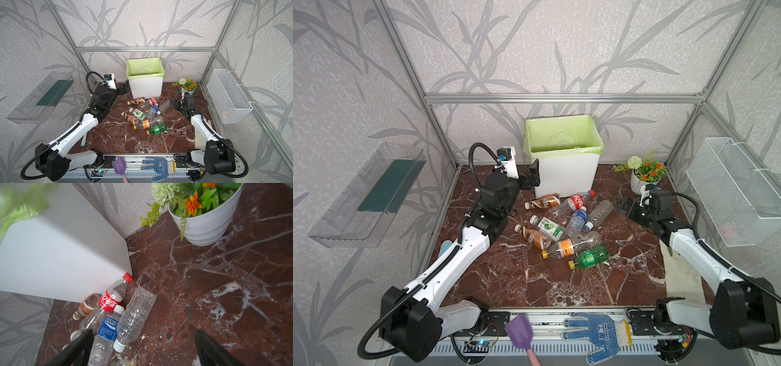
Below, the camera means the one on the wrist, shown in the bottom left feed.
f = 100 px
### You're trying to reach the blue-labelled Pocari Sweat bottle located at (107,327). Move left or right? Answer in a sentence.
Relative to the end effector, the blue-labelled Pocari Sweat bottle located at (107,327) falls on the left.

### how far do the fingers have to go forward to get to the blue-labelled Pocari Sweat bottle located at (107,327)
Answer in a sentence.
The along-axis distance from the fingertips to the blue-labelled Pocari Sweat bottle located at (107,327) works out to 12.9 cm.

